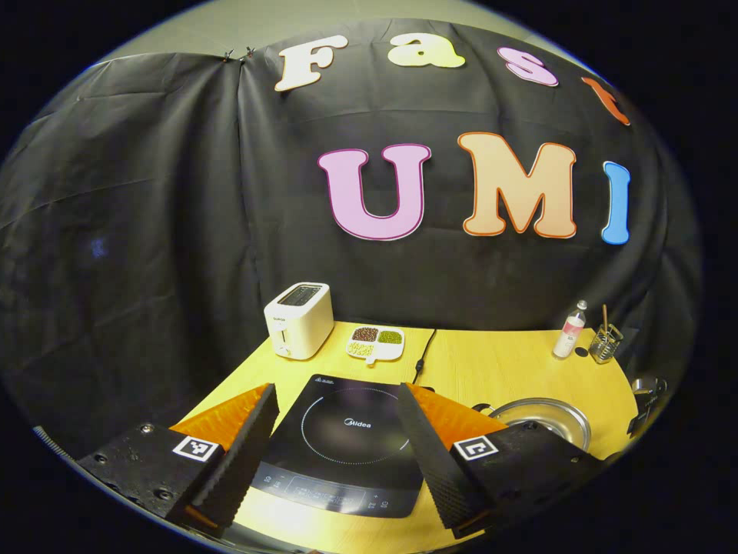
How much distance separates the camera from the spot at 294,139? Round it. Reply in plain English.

By my estimate, the spot at 294,139 is 61 cm from the camera.

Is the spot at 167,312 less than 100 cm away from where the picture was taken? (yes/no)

Yes

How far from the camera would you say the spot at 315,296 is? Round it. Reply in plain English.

The depth of the spot at 315,296 is 65 cm.

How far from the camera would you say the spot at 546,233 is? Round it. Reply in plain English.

The scene depth at the spot at 546,233 is 55 cm.

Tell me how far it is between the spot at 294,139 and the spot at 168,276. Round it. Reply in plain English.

The segment joining the spot at 294,139 and the spot at 168,276 has a length of 59 cm.

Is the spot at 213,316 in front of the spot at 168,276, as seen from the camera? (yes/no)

No

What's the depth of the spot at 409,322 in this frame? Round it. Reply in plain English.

Along the camera's viewing axis, the spot at 409,322 is 74 cm out.

